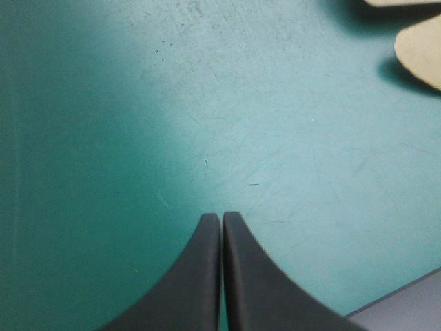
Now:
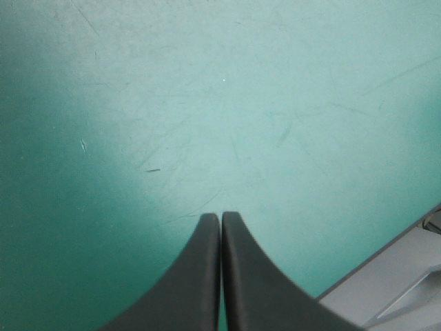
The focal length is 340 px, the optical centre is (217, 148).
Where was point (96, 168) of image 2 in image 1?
[213, 179]
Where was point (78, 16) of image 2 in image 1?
[207, 69]
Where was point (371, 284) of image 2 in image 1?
[428, 296]
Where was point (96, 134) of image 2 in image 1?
[214, 154]
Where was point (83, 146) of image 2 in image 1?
[205, 162]
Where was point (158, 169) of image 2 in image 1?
[257, 184]
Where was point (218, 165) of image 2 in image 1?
[303, 185]
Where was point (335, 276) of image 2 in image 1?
[397, 285]
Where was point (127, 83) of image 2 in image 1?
[238, 119]
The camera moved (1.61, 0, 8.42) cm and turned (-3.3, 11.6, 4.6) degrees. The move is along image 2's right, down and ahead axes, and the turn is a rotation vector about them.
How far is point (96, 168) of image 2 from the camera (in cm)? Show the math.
Match in image 1: (213, 179)
Lens distortion: small
With the camera's turn undone = (213, 179) rotated by (3.3, -11.6, -4.6) degrees = (145, 163)
Disparity in x = 145 - 96 = 49 px
Pixels from centre = 145 - 217 = -72 px
Depth = (focal length * move right - pixels from centre * move ahead) / disparity = (340 * 1.61 - (-72) * 8.42) / 49 = (547.4 - (-606.24)) / 49 = 1153.64 / 49 = 23.5 cm
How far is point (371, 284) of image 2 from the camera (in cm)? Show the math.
Match in image 1: (428, 296)
Lens distortion: small
With the camera's turn undone = (428, 296) rotated by (3.3, -11.6, -4.6) degrees = (348, 248)
Disparity in y = 248 - 284 = -36 px
Pixels from centre = 248 - 148 = 100 px
Depth = (focal length * move down - pixels from centre * move ahead) / disparity = (340 * 0 - 100 * 8.42) / (-36) = (0 - 842) / (-36) = -842 / (-36) = 23.4 cm
